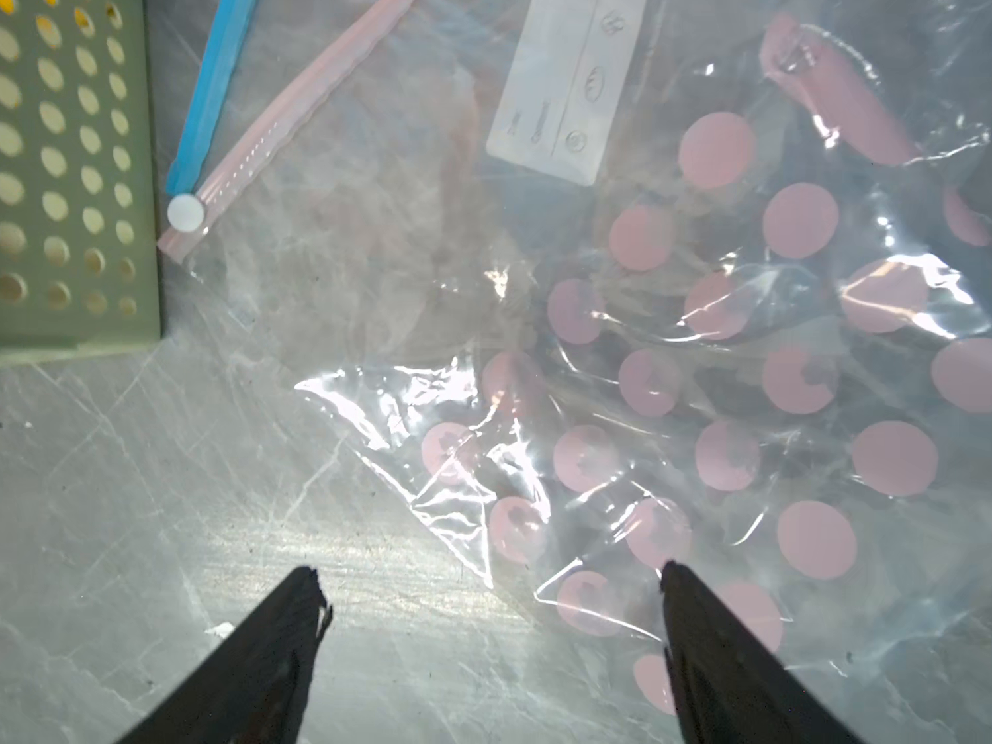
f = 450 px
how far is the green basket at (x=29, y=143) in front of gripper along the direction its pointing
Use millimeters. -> Approx. 91 millimeters.
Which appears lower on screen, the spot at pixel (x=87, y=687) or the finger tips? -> The spot at pixel (x=87, y=687).
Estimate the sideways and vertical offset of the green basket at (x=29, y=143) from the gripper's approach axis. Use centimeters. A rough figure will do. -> Left: 15 centimeters / up: 8 centimeters.
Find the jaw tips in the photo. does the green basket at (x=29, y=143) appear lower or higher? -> Higher.
